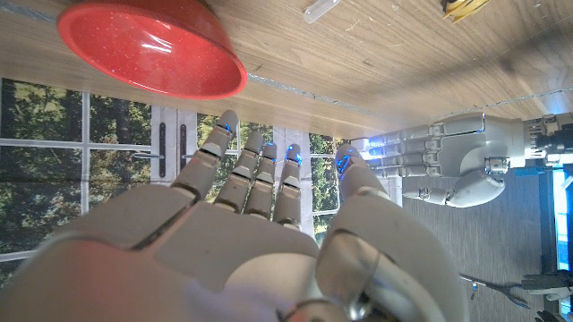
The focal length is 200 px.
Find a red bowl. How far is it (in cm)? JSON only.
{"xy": [154, 41], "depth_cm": 23.0}
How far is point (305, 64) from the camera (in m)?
0.300
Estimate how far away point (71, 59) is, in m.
0.302
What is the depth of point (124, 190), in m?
0.454
